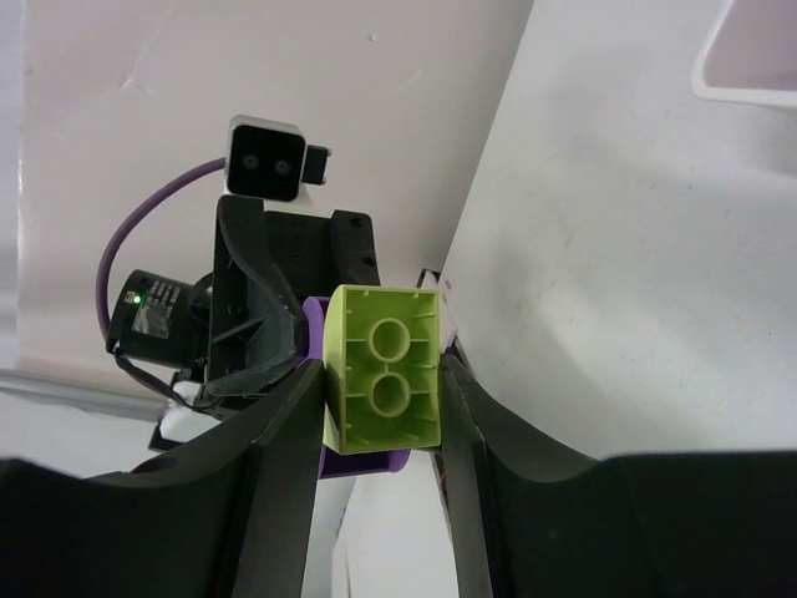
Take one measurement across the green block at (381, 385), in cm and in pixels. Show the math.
Physical size ~ 4.6 cm
Edges: (380, 286), (383, 449)
Size in the image = sqrt((383 - 380)**2 + (449 - 286)**2) = 163 px
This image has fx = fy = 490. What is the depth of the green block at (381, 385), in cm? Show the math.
Distance from the camera = focal length * physical size / size in the image = 490 * 4.6 / 163 = 13.8 cm
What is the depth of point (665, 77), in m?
0.285
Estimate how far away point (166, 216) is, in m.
0.651
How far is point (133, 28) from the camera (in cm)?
57.7
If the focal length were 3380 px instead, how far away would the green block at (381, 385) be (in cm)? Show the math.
Distance from the camera = focal length * physical size / size in the image = 3380 * 4.6 / 163 = 95.4 cm
